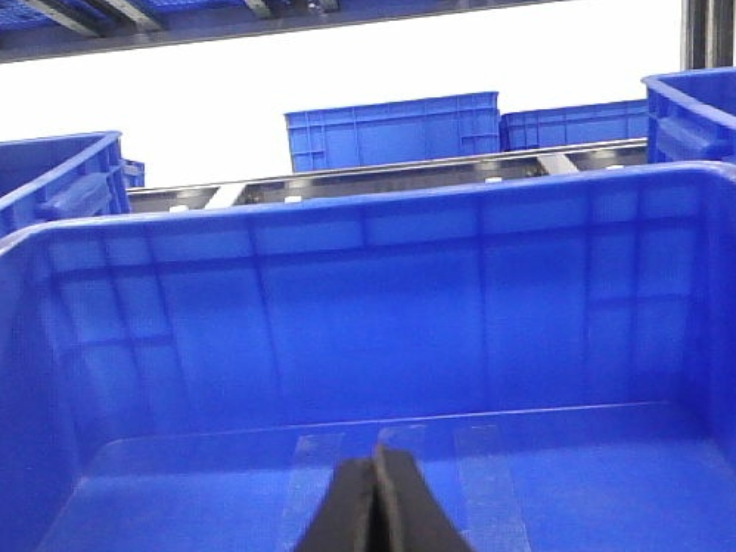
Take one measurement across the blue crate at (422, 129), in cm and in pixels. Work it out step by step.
Actual size ≈ 42.5 cm
Edge pixels: (290, 143), (497, 121)
Size in the image = √((497 − 290)² + (143 − 121)²) = 208 px
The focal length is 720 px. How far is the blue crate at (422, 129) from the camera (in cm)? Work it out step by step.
Depth = focal length × actual size ÷ size in the image = 720 × 42.5 ÷ 208 = 147.1 cm
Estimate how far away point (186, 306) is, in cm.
46.6
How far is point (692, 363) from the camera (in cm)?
45.6
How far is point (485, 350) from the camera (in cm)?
47.0
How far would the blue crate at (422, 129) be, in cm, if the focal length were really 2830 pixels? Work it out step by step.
Depth = focal length × actual size ÷ size in the image = 2830 × 42.5 ÷ 208 = 578.2 cm
